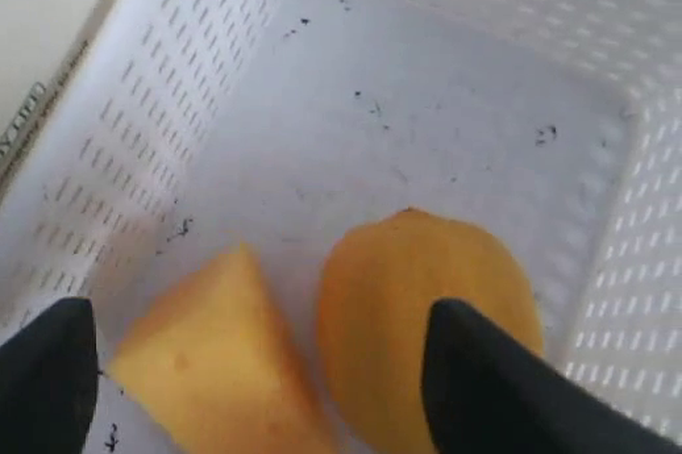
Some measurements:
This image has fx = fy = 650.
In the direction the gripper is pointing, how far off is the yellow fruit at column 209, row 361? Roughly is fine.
4 centimeters
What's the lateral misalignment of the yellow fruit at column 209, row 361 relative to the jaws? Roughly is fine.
Left 1 centimeter
